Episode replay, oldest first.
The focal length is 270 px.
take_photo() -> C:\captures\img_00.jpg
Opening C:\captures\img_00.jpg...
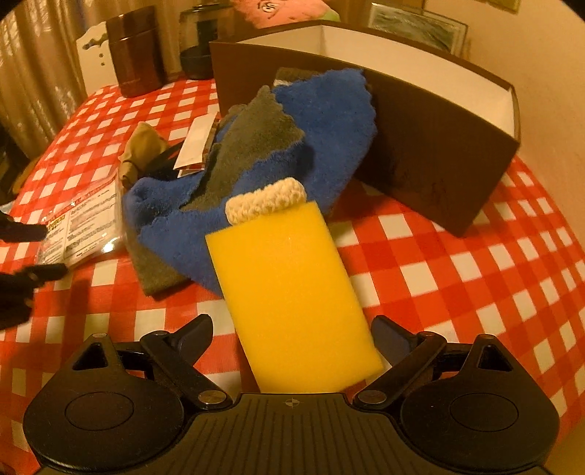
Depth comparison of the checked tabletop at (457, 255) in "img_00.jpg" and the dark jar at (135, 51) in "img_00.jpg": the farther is the dark jar.
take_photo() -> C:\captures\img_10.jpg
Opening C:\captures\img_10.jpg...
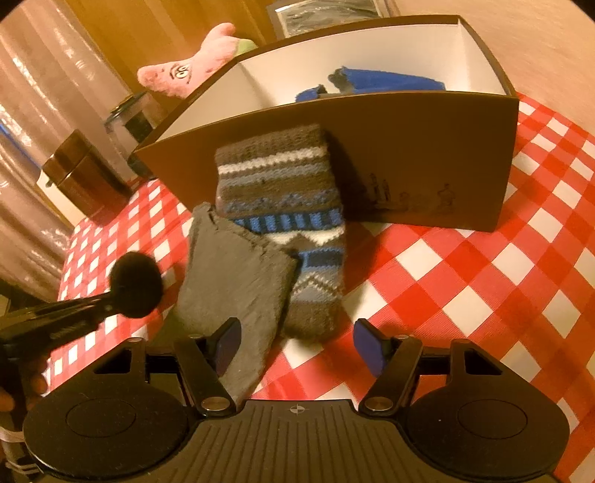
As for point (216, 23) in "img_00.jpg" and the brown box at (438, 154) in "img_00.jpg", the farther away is point (216, 23) in "img_00.jpg".
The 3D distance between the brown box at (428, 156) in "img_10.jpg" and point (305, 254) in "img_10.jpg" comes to 0.10 metres.
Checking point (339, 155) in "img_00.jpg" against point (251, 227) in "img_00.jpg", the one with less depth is point (251, 227) in "img_00.jpg".
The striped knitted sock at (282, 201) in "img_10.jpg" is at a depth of 0.18 metres.
